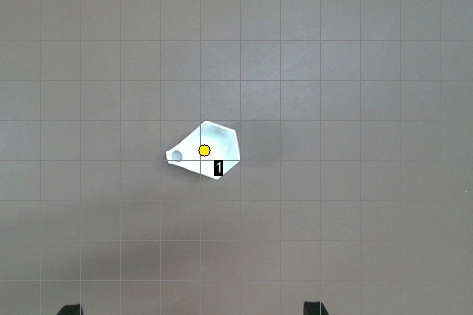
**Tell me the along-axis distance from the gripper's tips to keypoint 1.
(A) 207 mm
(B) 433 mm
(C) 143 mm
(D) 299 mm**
(B) 433 mm

